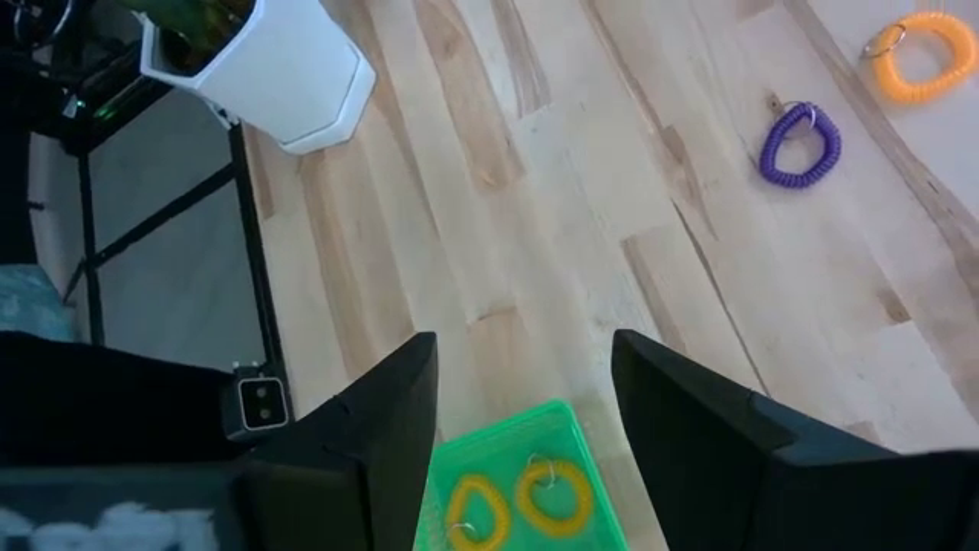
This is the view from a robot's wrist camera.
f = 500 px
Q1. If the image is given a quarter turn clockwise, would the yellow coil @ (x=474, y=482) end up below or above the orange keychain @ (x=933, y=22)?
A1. Above.

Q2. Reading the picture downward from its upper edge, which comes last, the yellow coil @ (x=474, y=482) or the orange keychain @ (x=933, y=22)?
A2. The yellow coil.

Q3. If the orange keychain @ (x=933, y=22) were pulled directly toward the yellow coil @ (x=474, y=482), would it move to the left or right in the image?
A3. Left.

